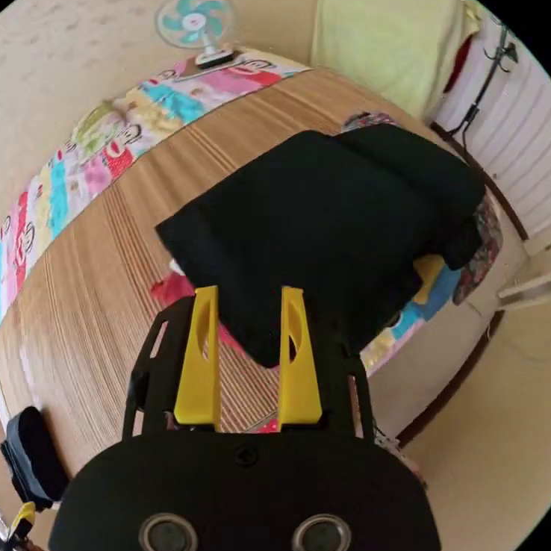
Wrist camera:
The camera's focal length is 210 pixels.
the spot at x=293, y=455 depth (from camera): 4cm
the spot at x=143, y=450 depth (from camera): 4cm
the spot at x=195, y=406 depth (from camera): 6cm
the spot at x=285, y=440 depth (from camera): 4cm
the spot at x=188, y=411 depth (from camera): 5cm
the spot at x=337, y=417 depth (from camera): 6cm
